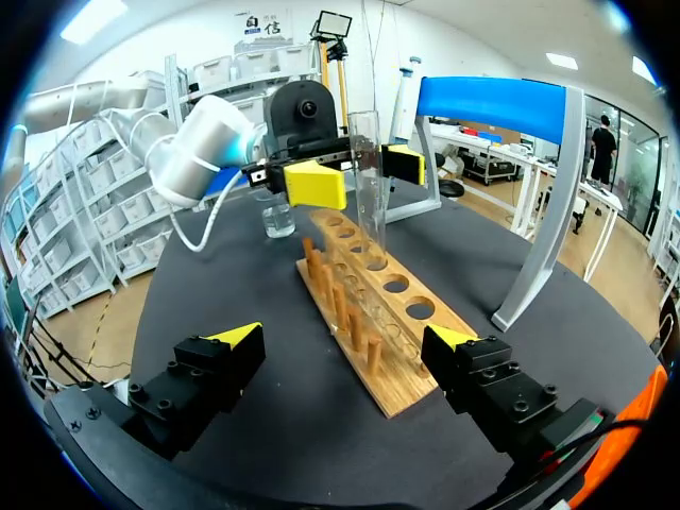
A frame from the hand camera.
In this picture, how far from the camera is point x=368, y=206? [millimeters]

157 millimeters

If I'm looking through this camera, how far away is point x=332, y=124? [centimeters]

20.7 centimeters

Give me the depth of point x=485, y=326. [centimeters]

21.1 centimeters

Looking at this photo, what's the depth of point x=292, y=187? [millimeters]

143 millimeters

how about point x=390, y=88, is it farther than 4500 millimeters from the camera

nope

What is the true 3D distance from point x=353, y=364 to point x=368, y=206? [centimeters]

14.3 centimeters

